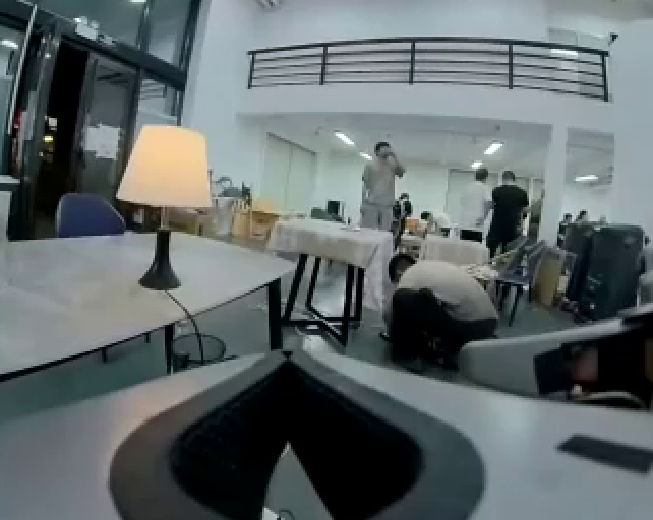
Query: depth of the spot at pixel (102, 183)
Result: 130.8 inches
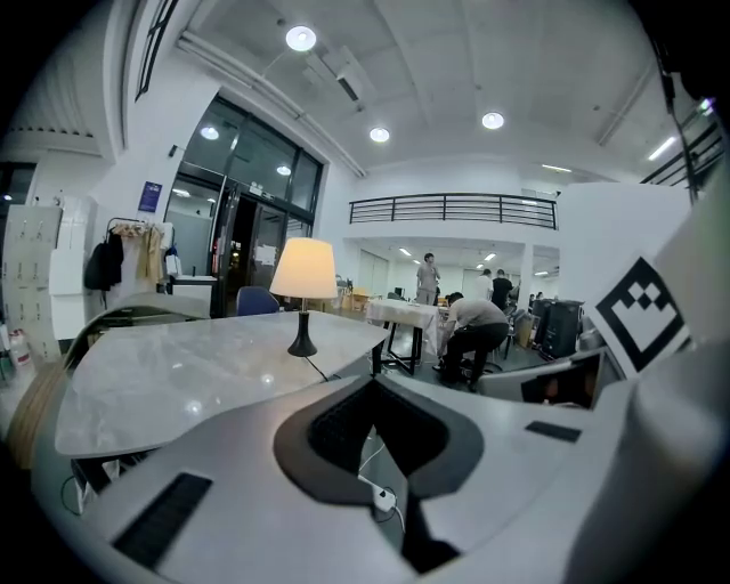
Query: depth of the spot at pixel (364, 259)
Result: 231.8 inches
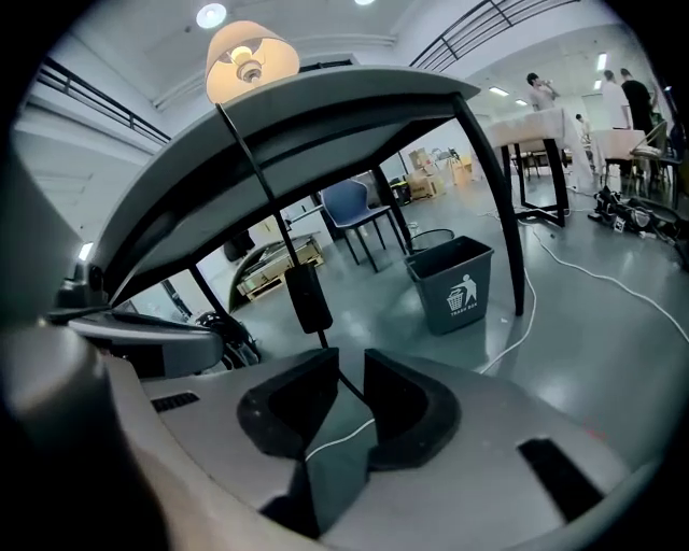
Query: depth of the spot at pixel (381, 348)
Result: 24.7 inches
